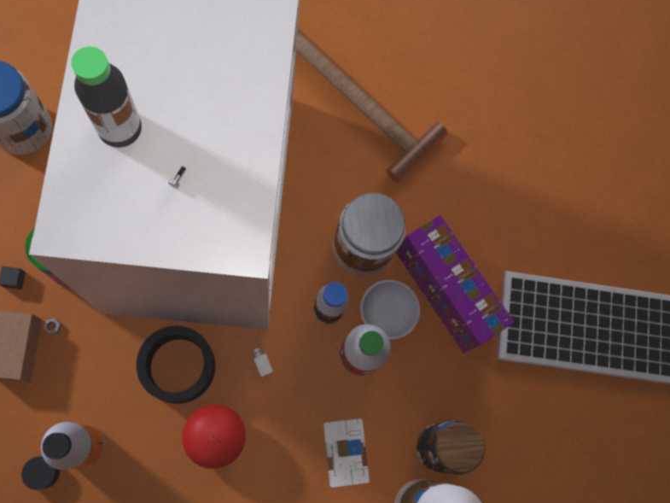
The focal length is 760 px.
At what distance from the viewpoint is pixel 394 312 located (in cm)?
109.8

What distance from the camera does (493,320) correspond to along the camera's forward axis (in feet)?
3.33

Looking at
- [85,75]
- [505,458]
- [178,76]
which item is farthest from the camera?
[505,458]

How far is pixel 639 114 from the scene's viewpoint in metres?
1.22

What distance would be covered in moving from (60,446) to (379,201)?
492mm

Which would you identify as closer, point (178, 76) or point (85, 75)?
point (85, 75)

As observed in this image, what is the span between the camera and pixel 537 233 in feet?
3.77

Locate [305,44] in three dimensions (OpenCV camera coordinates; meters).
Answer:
(-0.046, -0.317, 1.168)

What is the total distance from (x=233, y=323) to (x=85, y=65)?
484 millimetres

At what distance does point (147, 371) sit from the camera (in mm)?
1012

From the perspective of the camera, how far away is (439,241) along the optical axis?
40.78 inches

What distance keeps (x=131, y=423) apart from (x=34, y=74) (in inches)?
21.24

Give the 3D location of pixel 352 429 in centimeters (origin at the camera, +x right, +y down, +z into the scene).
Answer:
(2.5, 24.6, 105.5)

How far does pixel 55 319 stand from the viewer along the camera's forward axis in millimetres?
1050

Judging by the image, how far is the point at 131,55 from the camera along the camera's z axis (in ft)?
2.63

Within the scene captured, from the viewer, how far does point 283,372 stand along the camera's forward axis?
1.07 m

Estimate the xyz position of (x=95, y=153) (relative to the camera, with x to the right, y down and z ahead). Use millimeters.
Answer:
(-242, -99, 771)

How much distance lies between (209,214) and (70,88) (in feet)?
0.65

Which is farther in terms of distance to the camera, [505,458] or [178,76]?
[505,458]

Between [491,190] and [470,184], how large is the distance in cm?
3.2

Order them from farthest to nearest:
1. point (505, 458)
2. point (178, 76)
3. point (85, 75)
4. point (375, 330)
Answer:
point (505, 458) > point (375, 330) > point (178, 76) > point (85, 75)

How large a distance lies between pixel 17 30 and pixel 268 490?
779mm
